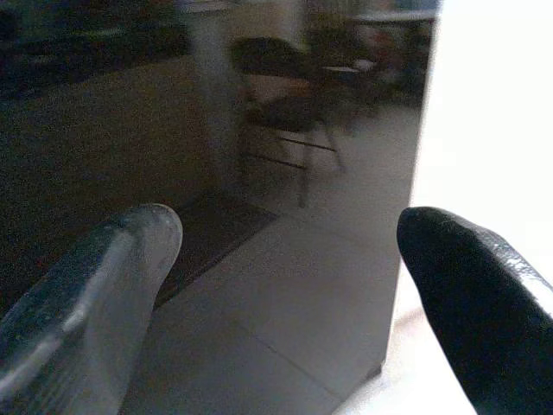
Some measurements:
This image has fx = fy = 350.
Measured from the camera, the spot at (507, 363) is 0.062 meters away.
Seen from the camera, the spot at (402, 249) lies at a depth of 0.102 meters.
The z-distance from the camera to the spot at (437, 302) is 0.080 meters.
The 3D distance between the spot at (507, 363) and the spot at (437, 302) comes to 0.019 meters.
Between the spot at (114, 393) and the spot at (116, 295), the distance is 0.019 meters.
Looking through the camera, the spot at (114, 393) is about 0.067 meters away.
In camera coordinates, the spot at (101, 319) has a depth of 0.062 meters.
